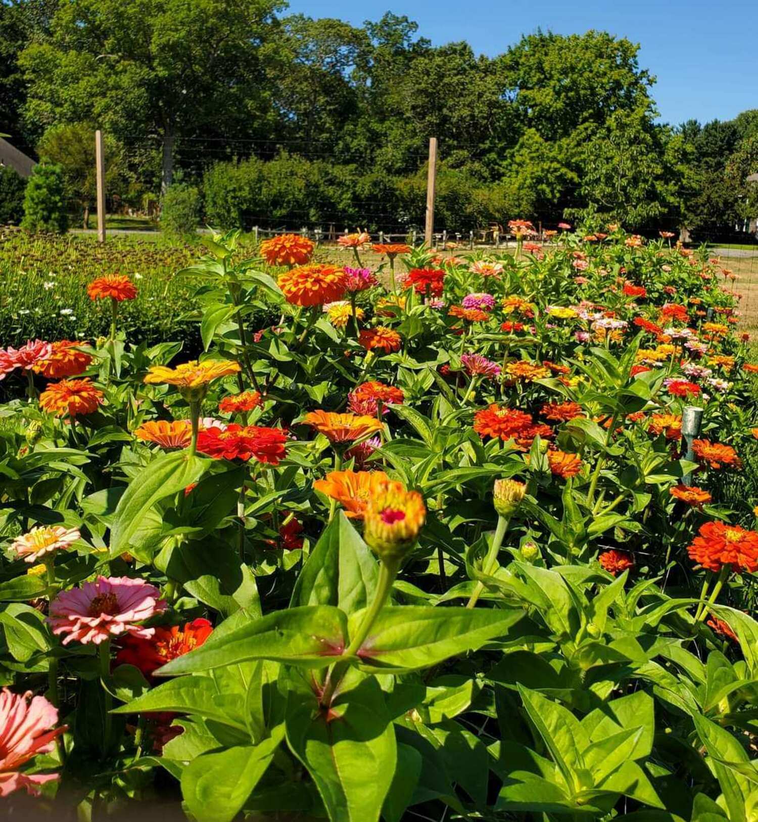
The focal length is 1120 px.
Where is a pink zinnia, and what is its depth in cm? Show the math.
Position in the image: (105, 610)
Endpoints: (48, 620), (162, 600)
Span in the image = sqrt((162 - 48)^2 + (620 - 600)^2) = 116 px
Actual span ≈ 7.4 cm
Depth = focal length * actual span / span in the image = 1120 * 7.4 / 116 = 71.4 cm
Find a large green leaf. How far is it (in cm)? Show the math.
Position in the image: (272, 641)
Endpoints: (158, 669), (345, 626)
Span in the image = sqrt((345 - 158)^2 + (669 - 626)^2) = 192 px
Actual span ≈ 10.3 cm
Depth = focal length * actual span / span in the image = 1120 * 10.3 / 192 = 60.1 cm
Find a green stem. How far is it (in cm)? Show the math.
Position in the image: (106, 692)
Endpoints: (105, 639), (107, 749)
Span in the image = sqrt((107 - 105)^2 + (749 - 639)^2) = 110 px
Actual span ≈ 7.1 cm
Depth = focal length * actual span / span in the image = 1120 * 7.1 / 110 = 72.3 cm
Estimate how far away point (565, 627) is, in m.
0.768
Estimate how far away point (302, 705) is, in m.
0.622
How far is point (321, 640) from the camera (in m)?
0.613
